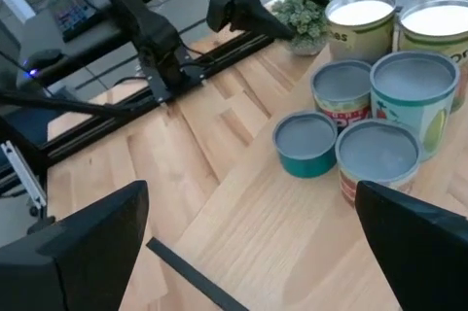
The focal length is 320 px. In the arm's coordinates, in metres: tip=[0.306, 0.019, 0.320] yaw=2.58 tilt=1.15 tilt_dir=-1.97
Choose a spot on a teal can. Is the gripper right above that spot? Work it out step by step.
Teal can: at (414, 76)
Where the gripper would land: below the image
Offset right in the image ≈ 0.119 m
Offset up in the image ≈ 0.159 m
Image right, in the arm's axes = (cos(yaw), sin(yaw)) = (cos(2.58), sin(2.58)) = (-0.846, 0.533)
Image up, in the arm's axes = (-sin(yaw), cos(yaw)) = (-0.533, -0.846)
Move = offset right · image right + offset up · image up = 0.119 · (-0.846, 0.533) + 0.159 · (-0.533, -0.846) = (-0.185, -0.071) m
Goal = tip + move = (0.306, 0.019) + (-0.185, -0.071) = (0.121, -0.052) m
Distance to move = √((-0.185)² + (-0.071)²) = 0.198 m
Lined up (within 0.02 m)? 0.198 ≥ 0.02, so no
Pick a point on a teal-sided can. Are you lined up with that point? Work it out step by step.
Teal-sided can: at (306, 130)
Where the gripper would land: below the image
Offset right in the image ≈ 0.020 m
Offset up in the image ≈ 0.167 m
Image right, in the arm's axes = (cos(yaw), sin(yaw)) = (cos(2.58), sin(2.58)) = (-0.846, 0.533)
Image up, in the arm's axes = (-sin(yaw), cos(yaw)) = (-0.533, -0.846)
Move = offset right · image right + offset up · image up = 0.020 · (-0.846, 0.533) + 0.167 · (-0.533, -0.846) = (-0.106, -0.131) m
Goal = tip + move = (0.306, 0.019) + (-0.106, -0.131) = (0.200, -0.112) m
Distance to move = √((-0.106)² + (-0.131)²) = 0.169 m
Lined up (within 0.02 m)? 0.169 ≥ 0.02, so no
